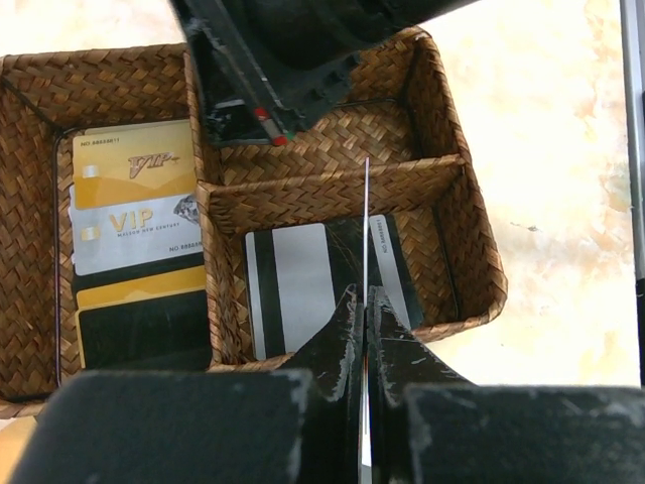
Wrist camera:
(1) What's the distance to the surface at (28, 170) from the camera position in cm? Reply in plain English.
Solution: Estimated at 28.0 centimetres.
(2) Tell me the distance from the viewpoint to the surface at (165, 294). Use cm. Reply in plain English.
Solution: Somewhere near 28.5 centimetres.
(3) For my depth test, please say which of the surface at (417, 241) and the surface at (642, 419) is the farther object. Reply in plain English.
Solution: The surface at (417, 241) sits farther back.
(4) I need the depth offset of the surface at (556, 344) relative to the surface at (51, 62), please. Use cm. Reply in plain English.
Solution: The surface at (556, 344) is farther by 4.2 centimetres.
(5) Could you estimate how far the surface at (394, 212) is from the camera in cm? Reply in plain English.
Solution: I'd say 31.2 centimetres.
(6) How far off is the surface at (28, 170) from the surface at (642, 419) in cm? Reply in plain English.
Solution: About 32.6 centimetres.
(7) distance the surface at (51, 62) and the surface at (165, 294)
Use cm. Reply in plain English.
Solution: I get 14.6 centimetres.
